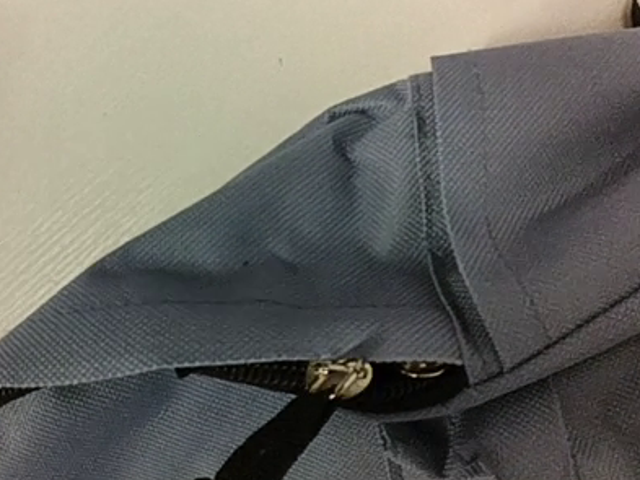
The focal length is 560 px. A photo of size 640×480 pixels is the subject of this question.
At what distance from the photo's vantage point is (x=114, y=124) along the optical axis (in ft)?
0.608

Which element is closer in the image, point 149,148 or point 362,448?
point 362,448

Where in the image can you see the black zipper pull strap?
(285,440)

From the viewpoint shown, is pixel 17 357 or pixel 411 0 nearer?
pixel 17 357

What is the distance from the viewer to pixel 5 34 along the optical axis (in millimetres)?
194

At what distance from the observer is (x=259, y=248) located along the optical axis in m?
0.128

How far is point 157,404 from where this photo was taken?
0.141 m

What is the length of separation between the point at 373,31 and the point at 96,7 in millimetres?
105

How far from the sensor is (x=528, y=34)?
0.170 meters

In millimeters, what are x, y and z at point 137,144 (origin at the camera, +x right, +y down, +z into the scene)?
(-62, -33, 184)

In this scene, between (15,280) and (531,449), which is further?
(15,280)

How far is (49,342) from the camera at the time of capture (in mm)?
103

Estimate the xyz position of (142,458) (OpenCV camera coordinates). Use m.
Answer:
(-0.048, 0.061, 0.143)

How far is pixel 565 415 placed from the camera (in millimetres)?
143

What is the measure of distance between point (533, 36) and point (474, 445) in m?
0.128

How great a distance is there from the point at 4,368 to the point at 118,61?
4.96 inches

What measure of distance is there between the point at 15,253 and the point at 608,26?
8.98 inches

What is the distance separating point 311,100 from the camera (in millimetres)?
178

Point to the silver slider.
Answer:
(342, 378)
